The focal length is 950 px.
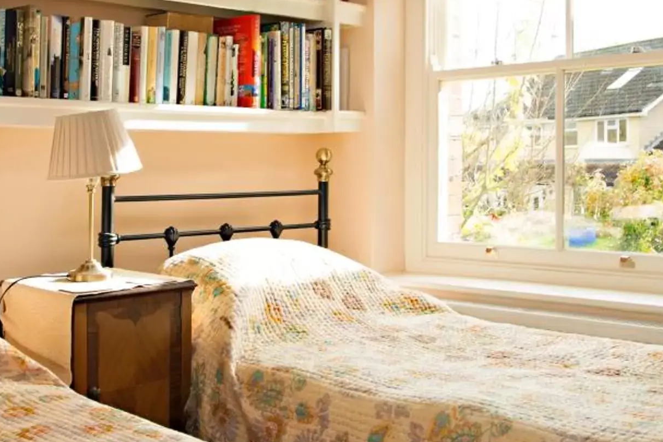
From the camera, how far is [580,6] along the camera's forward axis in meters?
3.43

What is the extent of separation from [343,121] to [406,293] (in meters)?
0.78

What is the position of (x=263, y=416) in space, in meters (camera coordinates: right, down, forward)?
(-0.18, 0.49, 2.44)

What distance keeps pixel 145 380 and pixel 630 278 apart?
167 cm

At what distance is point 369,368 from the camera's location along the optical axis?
2449 mm

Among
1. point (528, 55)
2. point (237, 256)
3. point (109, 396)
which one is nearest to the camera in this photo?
point (109, 396)

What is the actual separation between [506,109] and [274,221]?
37.8 inches

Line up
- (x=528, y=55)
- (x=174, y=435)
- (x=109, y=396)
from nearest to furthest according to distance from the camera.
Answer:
(x=174, y=435)
(x=109, y=396)
(x=528, y=55)

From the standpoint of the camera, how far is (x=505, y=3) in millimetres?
3613

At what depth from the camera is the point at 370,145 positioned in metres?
3.71

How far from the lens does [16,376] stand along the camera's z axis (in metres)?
2.09

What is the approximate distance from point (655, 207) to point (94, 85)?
1.86 meters

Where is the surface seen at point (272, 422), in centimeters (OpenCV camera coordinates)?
(-15, 50, 242)

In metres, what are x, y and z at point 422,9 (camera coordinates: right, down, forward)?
(0.35, -0.84, 3.78)

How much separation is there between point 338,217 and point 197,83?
98cm

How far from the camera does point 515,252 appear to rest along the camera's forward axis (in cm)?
358

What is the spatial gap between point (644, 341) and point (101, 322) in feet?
5.36

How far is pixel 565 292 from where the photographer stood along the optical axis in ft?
10.8

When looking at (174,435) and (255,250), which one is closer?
(174,435)

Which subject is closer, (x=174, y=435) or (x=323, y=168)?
(x=174, y=435)

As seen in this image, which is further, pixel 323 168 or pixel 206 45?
pixel 323 168

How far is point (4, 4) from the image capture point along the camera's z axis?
9.21 feet

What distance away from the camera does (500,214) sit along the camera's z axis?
3.65 meters
